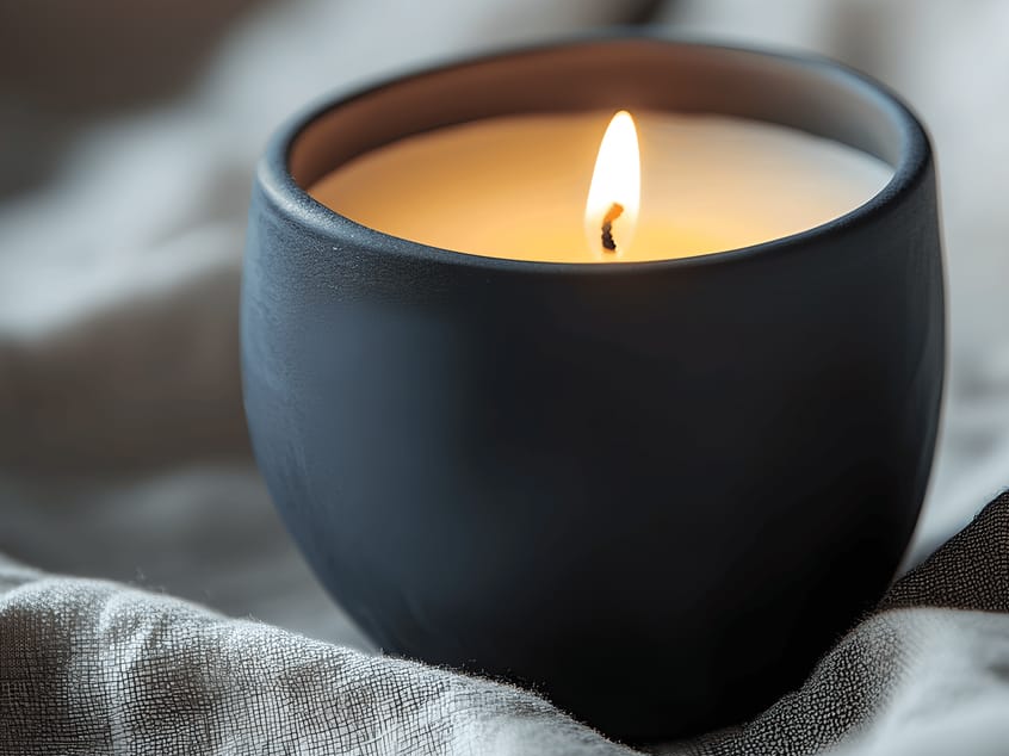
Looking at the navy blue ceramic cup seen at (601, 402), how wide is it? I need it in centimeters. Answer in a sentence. The true width of the navy blue ceramic cup seen at (601, 402) is 7.8 centimeters.
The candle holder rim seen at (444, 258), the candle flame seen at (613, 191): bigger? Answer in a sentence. Comparing the real dimensions of the candle holder rim seen at (444, 258) and the candle flame seen at (613, 191), the bigger is the candle holder rim.
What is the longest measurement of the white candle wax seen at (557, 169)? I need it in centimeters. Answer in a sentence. In the real world, the longest dimension of the white candle wax seen at (557, 169) is about 7.8 centimeters.
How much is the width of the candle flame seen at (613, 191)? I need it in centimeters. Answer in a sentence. The real-world width of the candle flame seen at (613, 191) is close to 0.7 centimeters.
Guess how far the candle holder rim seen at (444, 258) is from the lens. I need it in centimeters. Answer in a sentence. The distance from the camera to the candle holder rim seen at (444, 258) comes out to 31.3 centimeters.
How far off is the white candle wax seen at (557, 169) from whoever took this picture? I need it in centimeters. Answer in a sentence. Relative to the camera, the white candle wax seen at (557, 169) sits at a depth of 38.6 centimeters.
